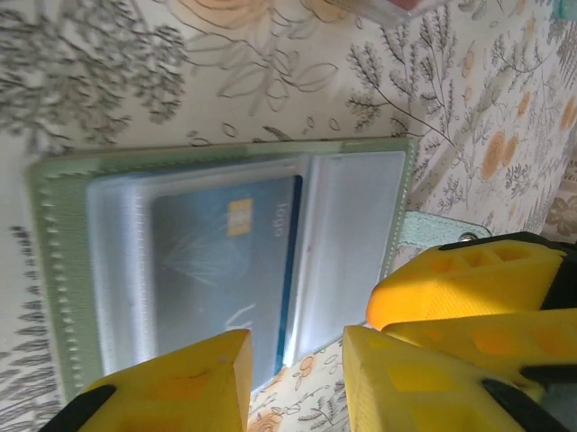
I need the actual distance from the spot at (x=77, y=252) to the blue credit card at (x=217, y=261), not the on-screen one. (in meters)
0.036 metres.
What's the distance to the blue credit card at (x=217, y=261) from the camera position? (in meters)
0.102 metres.
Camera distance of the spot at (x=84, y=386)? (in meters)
0.091 metres.
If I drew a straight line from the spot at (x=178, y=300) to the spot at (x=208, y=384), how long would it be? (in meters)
0.037 metres.
